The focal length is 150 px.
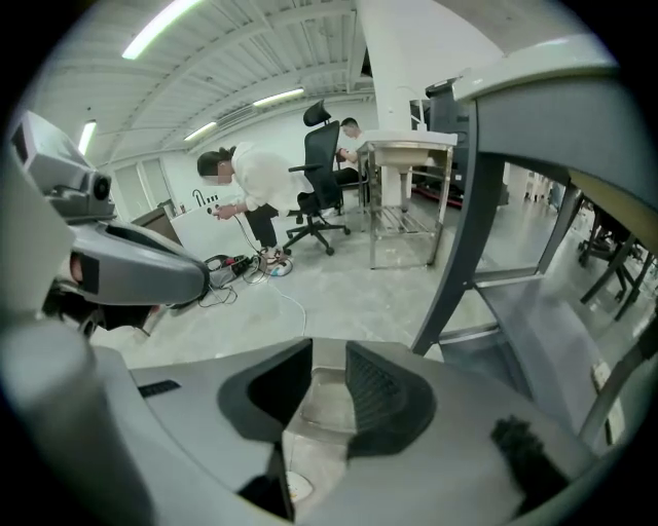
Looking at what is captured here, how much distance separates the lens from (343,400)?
0.461 metres

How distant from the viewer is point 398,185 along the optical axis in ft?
4.169

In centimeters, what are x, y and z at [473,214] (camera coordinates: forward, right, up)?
(18.2, 21.6, 7.8)

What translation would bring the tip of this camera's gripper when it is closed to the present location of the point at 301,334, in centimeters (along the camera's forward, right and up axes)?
(59.2, -13.9, -28.2)

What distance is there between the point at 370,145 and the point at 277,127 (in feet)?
14.628

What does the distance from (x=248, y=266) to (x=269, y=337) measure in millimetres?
770

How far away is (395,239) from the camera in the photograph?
4.267ft

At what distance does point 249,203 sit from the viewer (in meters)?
0.874

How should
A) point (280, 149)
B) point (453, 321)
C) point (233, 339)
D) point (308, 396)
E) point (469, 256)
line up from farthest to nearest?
point (280, 149) > point (233, 339) > point (453, 321) > point (308, 396) > point (469, 256)

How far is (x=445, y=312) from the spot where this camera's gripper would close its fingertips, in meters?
0.352

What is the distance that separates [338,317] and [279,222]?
6.237ft

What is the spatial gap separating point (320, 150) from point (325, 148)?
0.064 metres

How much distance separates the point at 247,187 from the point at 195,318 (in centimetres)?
93.9

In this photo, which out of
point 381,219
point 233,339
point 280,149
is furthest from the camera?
point 280,149

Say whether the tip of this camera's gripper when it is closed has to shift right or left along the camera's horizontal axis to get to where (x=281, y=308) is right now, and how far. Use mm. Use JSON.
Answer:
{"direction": "left", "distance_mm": 286}

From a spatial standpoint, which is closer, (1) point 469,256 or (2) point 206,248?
(1) point 469,256

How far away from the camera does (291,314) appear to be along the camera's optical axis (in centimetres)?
80.3

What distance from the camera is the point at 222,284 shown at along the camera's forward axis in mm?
1059

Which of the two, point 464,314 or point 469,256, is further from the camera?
point 464,314

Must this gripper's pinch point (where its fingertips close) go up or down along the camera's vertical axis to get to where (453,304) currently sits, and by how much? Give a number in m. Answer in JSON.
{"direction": "down", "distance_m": 0.038}

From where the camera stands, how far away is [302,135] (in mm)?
3380

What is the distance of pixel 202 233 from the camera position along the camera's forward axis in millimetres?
1812

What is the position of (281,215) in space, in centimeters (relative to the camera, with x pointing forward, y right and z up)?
(99.7, -34.7, 33.8)

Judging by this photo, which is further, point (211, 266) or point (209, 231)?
point (209, 231)

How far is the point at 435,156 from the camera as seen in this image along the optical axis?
690 millimetres

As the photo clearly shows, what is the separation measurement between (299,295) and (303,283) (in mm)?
108

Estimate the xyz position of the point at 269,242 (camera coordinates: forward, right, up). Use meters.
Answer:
(1.156, -0.488, 0.171)
